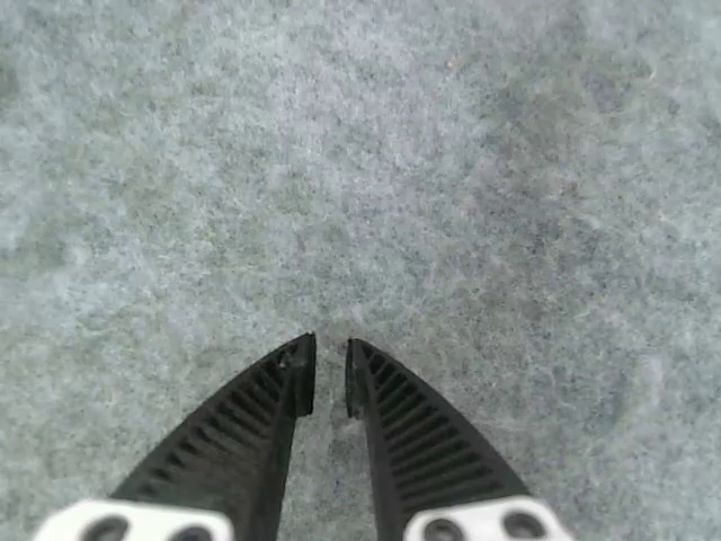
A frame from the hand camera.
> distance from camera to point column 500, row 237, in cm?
14 cm
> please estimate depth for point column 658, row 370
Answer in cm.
15 cm
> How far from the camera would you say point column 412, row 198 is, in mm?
139 mm
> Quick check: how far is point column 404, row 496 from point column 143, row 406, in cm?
8 cm
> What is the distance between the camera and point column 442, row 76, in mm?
142 mm
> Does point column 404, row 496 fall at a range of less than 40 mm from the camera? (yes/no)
No
